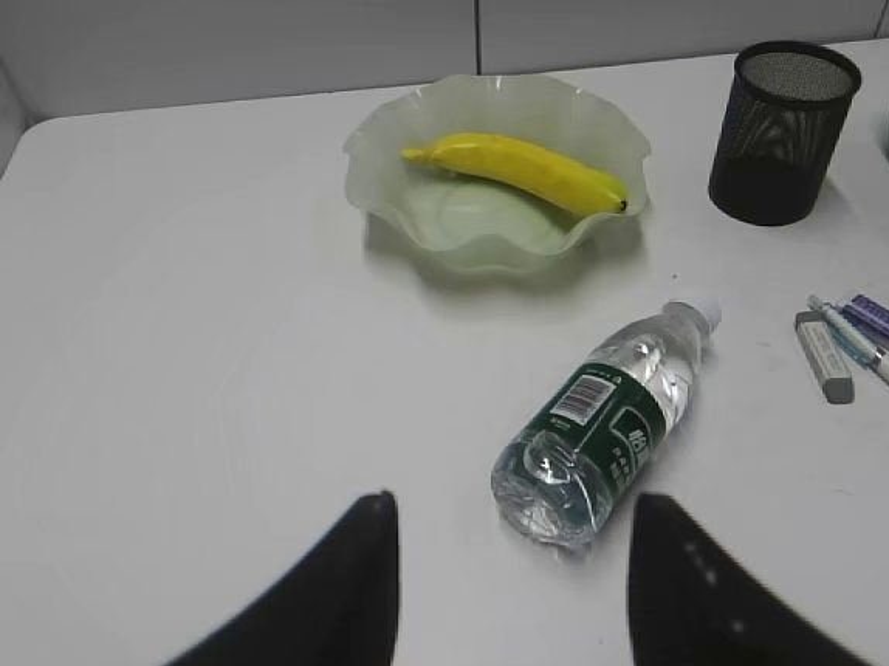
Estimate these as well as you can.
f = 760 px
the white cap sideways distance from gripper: 4.6 inches to the right
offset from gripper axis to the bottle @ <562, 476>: 1.0 inches to the right and 4.2 inches down
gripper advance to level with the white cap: 13.0 inches
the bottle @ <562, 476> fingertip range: 9.2 inches
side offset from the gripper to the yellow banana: 1.3 inches to the right
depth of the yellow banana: 20.9 inches
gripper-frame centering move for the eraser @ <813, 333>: 7.5 inches to the right and 3.5 inches down
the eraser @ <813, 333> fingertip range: 15.9 inches
